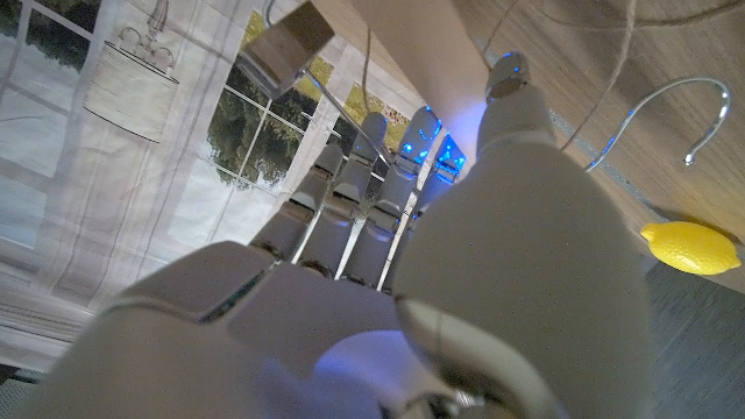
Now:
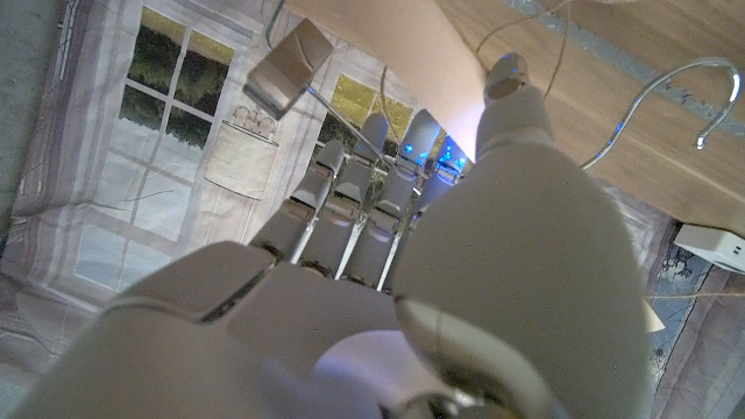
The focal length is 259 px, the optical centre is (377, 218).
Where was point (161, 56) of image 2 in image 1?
out of view
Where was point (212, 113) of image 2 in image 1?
[90, 29]
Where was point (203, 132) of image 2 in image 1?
[78, 50]
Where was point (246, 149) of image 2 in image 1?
[137, 81]
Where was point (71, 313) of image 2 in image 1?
out of view
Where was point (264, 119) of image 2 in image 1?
[160, 48]
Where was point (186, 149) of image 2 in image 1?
[57, 69]
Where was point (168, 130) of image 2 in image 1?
[29, 41]
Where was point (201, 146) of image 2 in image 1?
[78, 68]
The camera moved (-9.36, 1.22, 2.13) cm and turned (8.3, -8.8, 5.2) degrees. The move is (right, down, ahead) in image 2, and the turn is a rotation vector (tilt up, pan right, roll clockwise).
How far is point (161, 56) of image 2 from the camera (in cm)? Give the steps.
In image 1: out of view, so can't triangulate
Estimated depth ≈ 47.4 cm
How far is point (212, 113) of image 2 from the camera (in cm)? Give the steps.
In image 1: (90, 29)
Lens distortion: small, but non-square pixels can throw off triangulation
Estimated depth ≈ 48.9 cm
